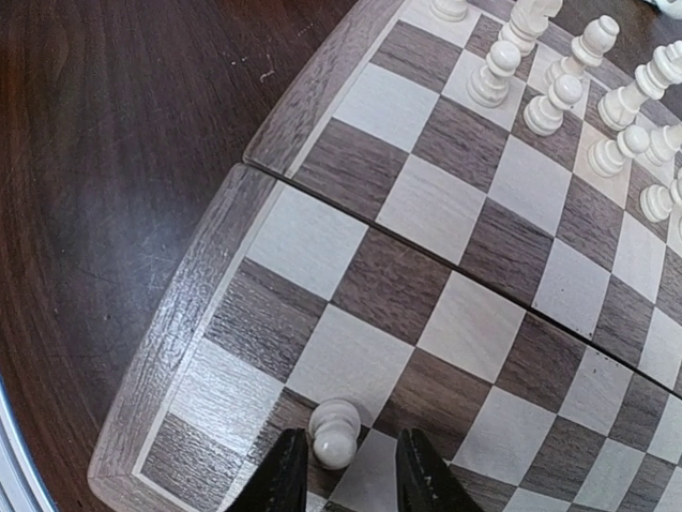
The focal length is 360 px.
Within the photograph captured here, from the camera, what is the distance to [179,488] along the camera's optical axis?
0.101 meters

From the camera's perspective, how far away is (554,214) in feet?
0.388

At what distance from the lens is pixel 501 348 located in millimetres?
110

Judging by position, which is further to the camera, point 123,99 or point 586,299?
point 123,99

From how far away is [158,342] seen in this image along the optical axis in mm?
109

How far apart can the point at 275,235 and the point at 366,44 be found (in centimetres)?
8.6

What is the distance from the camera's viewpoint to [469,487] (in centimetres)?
10.2

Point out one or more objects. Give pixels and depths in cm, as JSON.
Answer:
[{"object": "dark worktop", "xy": [95, 160], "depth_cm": 14.7}, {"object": "board", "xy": [192, 321], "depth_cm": 11.1}]

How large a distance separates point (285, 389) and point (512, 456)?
8.2cm

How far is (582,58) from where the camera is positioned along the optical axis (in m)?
0.106

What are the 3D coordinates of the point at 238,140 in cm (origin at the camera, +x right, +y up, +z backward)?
(-4.5, 5.0, -14.8)

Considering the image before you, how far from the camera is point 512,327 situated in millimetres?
111

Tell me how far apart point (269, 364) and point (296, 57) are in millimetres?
138

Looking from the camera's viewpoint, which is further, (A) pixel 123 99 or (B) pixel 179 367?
(A) pixel 123 99

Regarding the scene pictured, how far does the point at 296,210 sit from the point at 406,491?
0.091 m

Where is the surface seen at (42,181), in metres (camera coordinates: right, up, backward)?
(-0.159, 0.039, -0.145)

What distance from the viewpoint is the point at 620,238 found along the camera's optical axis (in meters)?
0.117
